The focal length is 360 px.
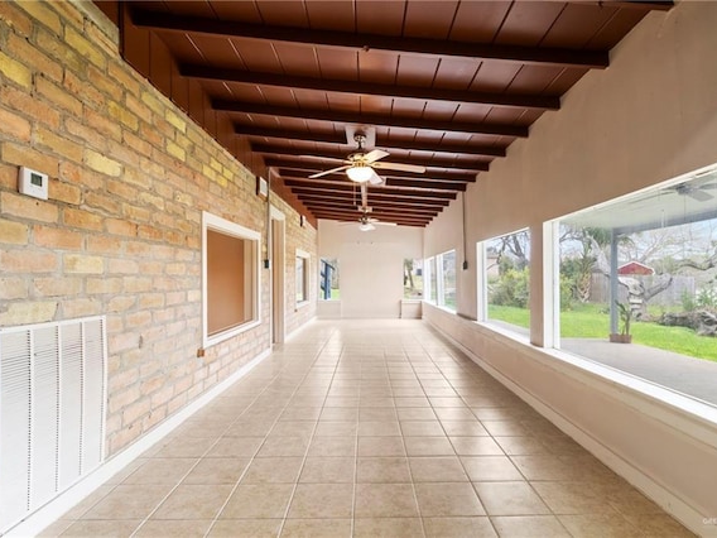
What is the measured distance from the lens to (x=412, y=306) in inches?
438

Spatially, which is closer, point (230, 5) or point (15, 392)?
point (15, 392)

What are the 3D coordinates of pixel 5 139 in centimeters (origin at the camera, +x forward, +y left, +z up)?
(169, 160, 59)

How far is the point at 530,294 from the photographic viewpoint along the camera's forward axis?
372 cm

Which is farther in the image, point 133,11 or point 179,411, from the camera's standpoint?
point 179,411

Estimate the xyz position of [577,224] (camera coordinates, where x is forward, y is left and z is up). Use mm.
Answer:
(3111, -1950, 397)

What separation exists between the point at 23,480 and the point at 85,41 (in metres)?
2.36

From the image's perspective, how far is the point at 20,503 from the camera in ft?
5.77

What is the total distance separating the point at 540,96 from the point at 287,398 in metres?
3.81

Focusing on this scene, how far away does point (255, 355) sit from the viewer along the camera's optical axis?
519cm

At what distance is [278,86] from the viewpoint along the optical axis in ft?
10.2

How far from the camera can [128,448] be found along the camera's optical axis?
2.50 m

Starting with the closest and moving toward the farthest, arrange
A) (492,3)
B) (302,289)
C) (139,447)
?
(492,3) → (139,447) → (302,289)

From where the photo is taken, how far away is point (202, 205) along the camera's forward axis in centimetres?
356

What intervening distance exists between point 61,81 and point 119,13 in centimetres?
78

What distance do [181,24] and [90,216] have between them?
1438 mm

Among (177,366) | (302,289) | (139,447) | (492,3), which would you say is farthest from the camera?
(302,289)

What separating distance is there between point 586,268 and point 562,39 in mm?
1796

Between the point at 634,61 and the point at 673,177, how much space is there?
867 mm

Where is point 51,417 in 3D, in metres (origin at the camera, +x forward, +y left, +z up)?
(1.90, 1.57, -0.76)

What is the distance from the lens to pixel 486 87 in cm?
307

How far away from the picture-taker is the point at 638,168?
2.22 meters
